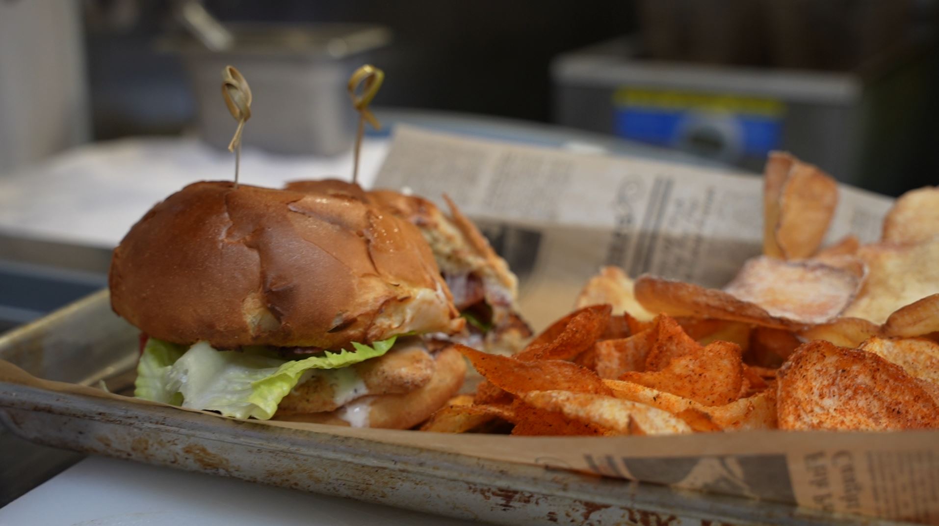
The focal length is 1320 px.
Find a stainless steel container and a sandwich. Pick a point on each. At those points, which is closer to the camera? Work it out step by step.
Stainless steel container: at (283, 85), depth ≈ 92.4 cm
Sandwich: at (286, 306), depth ≈ 42.1 cm
Compare the depths: 42.1 < 92.4
Closer to the camera: sandwich
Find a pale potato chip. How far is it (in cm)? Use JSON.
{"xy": [750, 310], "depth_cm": 45.3}
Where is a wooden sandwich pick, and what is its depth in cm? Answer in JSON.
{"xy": [236, 108], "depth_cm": 44.4}
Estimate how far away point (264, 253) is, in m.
0.425
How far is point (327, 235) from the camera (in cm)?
43.4
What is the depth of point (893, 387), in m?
0.390
